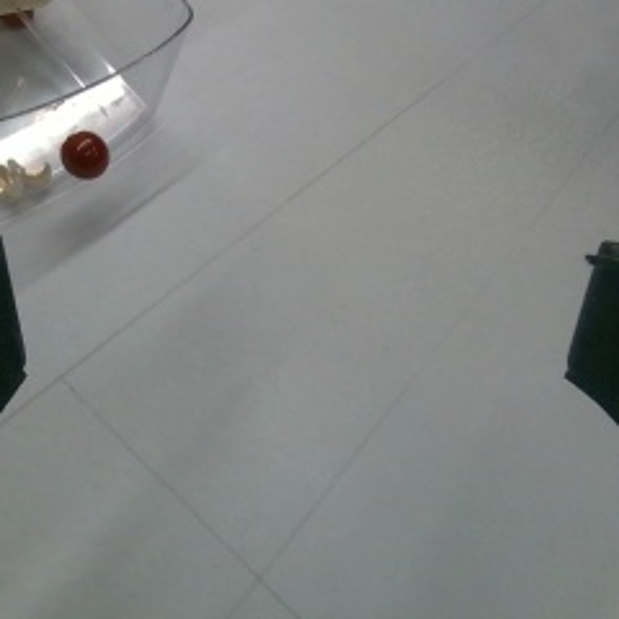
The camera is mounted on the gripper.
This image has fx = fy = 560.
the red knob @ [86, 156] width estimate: 1.7 centimetres.
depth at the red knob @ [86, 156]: 20.2 centimetres.
